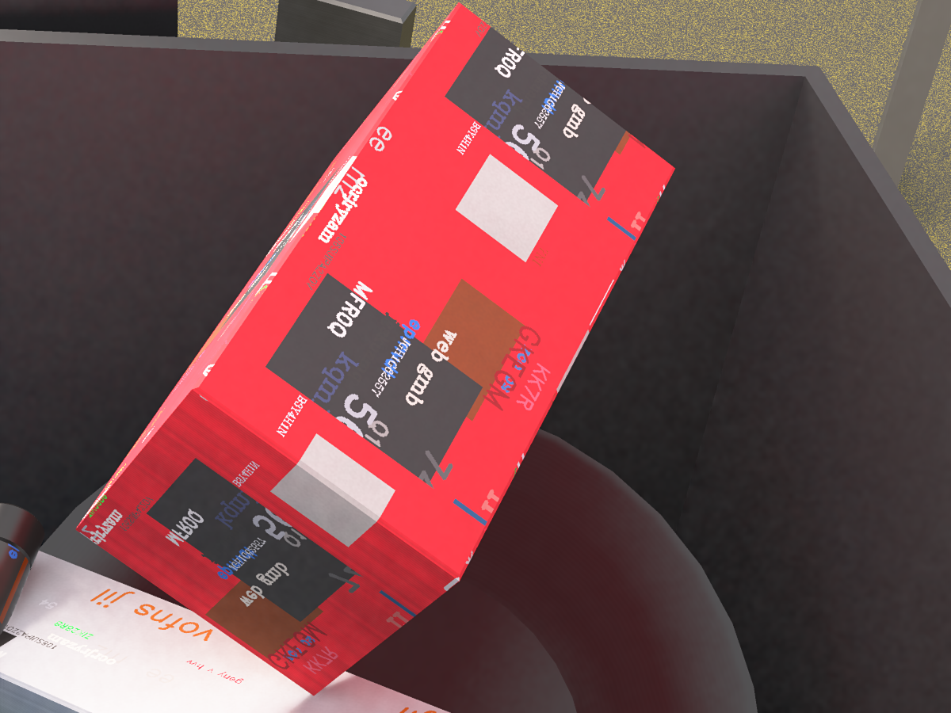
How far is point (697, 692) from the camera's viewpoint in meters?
0.535

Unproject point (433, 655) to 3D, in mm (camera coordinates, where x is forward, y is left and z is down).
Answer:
(553, 11, 81)

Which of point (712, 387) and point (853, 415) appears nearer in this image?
point (853, 415)

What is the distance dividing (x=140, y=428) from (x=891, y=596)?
0.753ft

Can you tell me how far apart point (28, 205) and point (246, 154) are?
6.1 cm

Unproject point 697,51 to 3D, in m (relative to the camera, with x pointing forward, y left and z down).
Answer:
(3.153, -0.343, -0.470)

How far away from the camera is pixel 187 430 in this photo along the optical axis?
0.407 m

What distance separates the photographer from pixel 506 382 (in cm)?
43.4

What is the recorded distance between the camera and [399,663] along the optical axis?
552 mm

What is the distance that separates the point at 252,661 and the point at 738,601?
20.7cm

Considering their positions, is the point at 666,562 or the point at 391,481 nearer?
the point at 391,481

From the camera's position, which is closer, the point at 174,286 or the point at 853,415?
the point at 853,415

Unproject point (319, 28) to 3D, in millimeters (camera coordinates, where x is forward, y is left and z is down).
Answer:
(2435, 185, -390)

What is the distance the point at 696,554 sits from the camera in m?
0.667

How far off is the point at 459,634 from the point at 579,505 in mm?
48

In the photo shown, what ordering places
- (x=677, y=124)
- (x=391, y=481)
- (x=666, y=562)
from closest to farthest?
1. (x=391, y=481)
2. (x=666, y=562)
3. (x=677, y=124)

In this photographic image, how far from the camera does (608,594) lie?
55.2 centimetres

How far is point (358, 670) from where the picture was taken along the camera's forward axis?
1.806 ft

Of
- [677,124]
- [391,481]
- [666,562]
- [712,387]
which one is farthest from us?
[712,387]

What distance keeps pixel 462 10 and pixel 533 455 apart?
0.140 meters

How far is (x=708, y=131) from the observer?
58.9 centimetres

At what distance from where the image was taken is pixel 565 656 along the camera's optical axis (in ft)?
1.809

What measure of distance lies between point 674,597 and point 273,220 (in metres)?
0.154
